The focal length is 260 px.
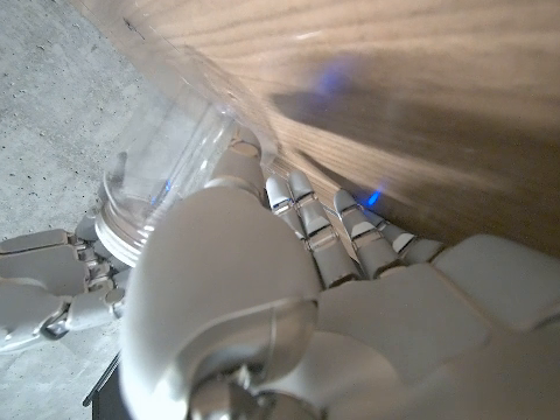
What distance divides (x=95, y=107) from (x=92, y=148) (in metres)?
0.12

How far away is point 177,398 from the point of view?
49 millimetres

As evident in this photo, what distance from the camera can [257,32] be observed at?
11.5 cm

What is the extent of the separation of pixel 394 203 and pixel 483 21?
9.2cm

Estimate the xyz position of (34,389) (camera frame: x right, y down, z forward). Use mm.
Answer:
(-873, 590, 960)

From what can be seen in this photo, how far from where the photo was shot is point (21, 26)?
0.78 metres

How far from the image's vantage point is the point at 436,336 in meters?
0.06

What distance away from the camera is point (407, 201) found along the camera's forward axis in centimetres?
12.0

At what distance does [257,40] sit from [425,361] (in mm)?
128

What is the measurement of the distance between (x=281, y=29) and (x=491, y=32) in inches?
2.85

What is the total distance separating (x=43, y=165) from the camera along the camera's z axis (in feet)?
2.84

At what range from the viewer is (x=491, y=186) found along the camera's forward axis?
0.07 m

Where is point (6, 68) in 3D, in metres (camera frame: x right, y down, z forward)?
(-0.742, -0.352, 0.778)

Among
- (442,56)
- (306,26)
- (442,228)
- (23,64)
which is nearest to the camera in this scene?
(442,56)

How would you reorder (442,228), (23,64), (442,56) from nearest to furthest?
1. (442,56)
2. (442,228)
3. (23,64)

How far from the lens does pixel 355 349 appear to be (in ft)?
0.18

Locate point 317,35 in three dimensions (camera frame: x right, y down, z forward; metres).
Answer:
(0.013, -0.053, 0.087)

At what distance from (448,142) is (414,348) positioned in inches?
2.21

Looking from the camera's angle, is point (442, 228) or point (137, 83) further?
point (137, 83)

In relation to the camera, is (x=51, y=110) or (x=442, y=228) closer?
(x=442, y=228)

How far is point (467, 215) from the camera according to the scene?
9.4cm

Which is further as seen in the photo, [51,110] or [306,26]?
[51,110]

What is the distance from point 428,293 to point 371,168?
0.07m
